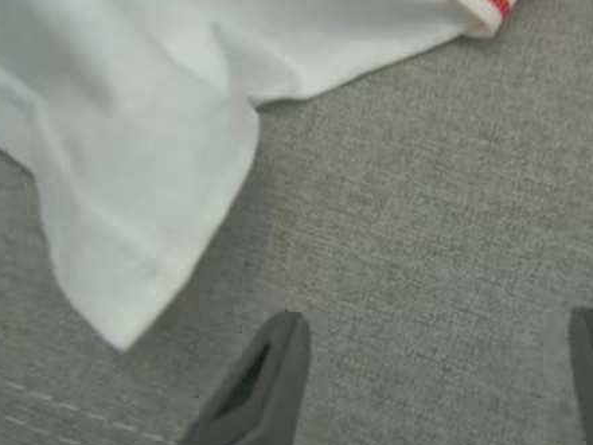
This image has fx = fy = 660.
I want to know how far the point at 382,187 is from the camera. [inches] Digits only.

4.9

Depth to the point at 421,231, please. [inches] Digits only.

4.8

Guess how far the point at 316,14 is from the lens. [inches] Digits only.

5.3

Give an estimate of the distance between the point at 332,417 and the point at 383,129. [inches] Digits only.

2.2

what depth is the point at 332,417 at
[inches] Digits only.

4.5

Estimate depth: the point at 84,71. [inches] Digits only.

5.0

